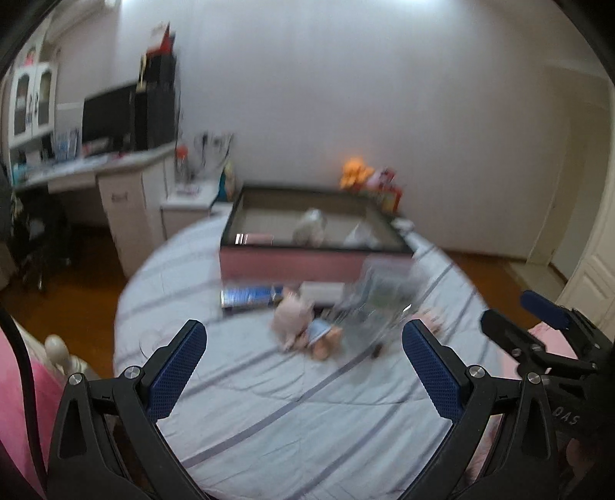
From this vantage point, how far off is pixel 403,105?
118.3cm
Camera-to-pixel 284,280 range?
31.1cm
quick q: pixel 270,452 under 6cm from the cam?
no
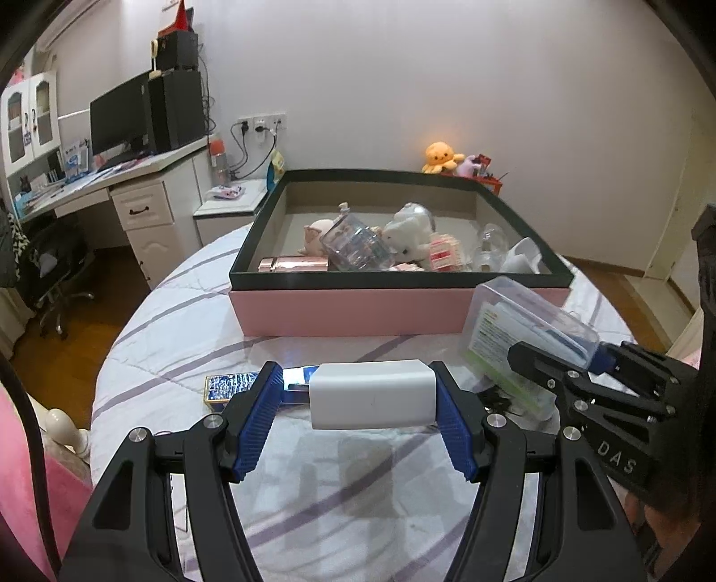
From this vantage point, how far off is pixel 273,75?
91.6cm
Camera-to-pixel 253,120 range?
105.2cm
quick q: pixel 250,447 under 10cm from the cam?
yes
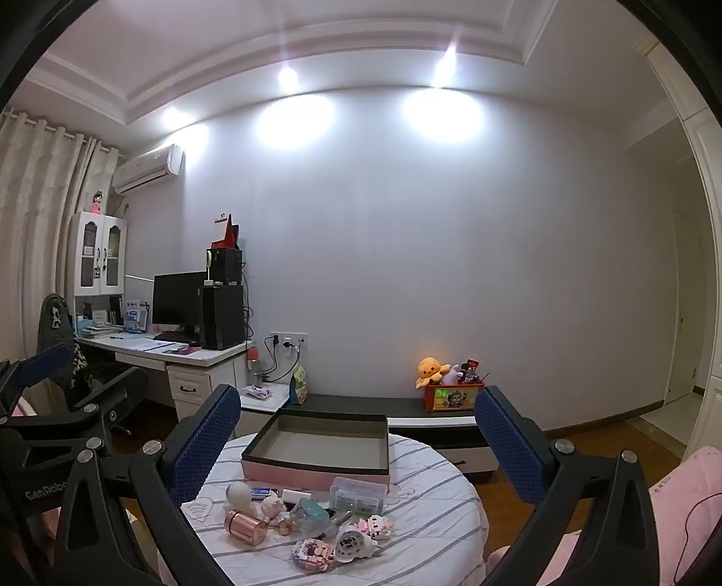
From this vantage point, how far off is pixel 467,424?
119.5cm
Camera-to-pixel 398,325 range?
158.7cm
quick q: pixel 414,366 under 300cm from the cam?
yes
